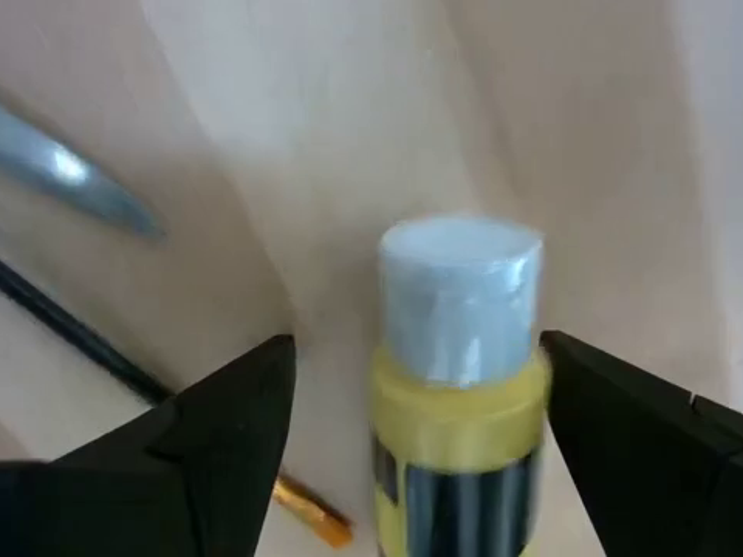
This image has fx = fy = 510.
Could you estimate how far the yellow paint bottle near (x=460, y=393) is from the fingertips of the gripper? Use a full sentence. Distance from the claw tips to the yellow paint bottle near (x=460, y=393) is estimated at 1.9 centimetres.
